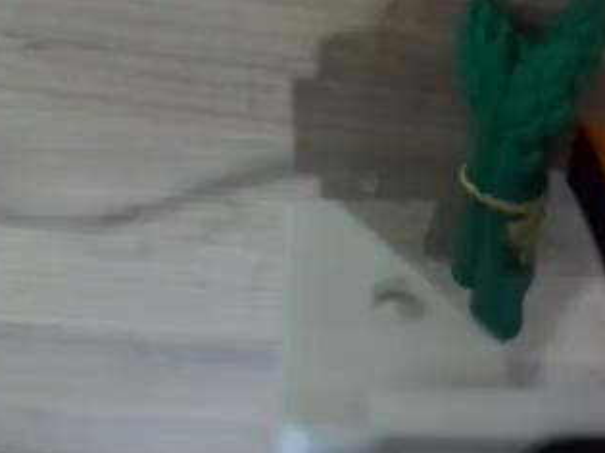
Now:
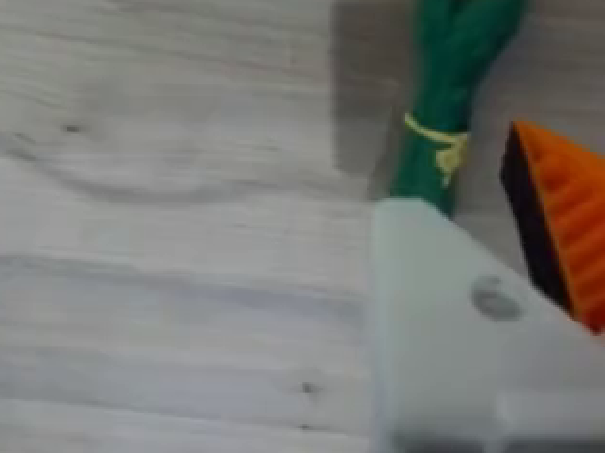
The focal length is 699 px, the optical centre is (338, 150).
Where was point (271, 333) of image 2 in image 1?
[240, 387]
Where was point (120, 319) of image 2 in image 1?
[61, 378]
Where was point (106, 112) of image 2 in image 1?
[13, 166]
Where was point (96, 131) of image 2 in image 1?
[4, 187]
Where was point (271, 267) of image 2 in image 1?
[236, 325]
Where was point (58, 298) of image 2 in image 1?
out of view
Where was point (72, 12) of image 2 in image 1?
out of view
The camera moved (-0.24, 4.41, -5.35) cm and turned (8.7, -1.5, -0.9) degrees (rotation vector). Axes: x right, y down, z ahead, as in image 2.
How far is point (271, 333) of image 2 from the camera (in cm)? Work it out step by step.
Match in image 1: (240, 387)
Lens distortion: small
Corrected for the turn = (240, 387) rotated by (-8.7, 1.5, 0.9) degrees = (248, 510)
Parallax in y = 510 − 333 = 177 px
Pixels from centre = 510 − 150 = 360 px
Depth = (focal length × move down − pixels from centre × move ahead) ÷ parallax = (699 × 4.41 − 360 × (-5.35)) ÷ 177 = (3082.59 − (-1926)) ÷ 177 = 5008.59 ÷ 177 = 28.3 cm
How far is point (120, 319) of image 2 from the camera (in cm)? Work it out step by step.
Match in image 1: (61, 378)
Lens distortion: small
Corrected for the turn = (61, 378) rotated by (-8.7, 1.5, 0.9) degrees = (61, 495)
Parallax in y = 495 − 319 = 176 px
Pixels from centre = 495 − 150 = 345 px
Depth = (focal length × move down − pixels from centre × move ahead) ÷ parallax = (699 × 4.41 − 345 × (-5.35)) ÷ 176 = (3082.59 − (-1845.75)) ÷ 176 = 4928.34 ÷ 176 = 28.0 cm
